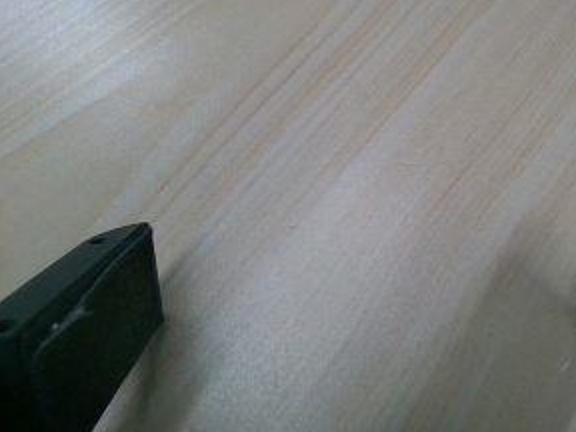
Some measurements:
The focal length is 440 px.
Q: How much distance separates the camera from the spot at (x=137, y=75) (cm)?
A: 13.7
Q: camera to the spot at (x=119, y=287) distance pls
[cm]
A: 7.6
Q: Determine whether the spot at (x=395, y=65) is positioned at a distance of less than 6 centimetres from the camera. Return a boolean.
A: False
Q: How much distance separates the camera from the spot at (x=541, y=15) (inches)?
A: 5.3
